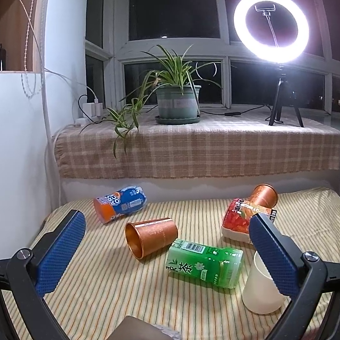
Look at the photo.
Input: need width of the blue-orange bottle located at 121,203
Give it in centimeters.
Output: Around 5.9 centimeters
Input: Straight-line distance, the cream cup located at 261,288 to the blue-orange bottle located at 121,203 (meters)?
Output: Around 0.343 meters
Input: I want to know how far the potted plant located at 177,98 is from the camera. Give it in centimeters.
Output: Around 55.9 centimeters
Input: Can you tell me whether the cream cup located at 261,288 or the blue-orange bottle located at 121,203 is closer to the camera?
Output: The cream cup
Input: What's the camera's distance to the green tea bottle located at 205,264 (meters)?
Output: Around 0.254 meters
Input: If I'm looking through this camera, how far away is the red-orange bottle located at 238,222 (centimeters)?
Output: Around 32.7 centimeters
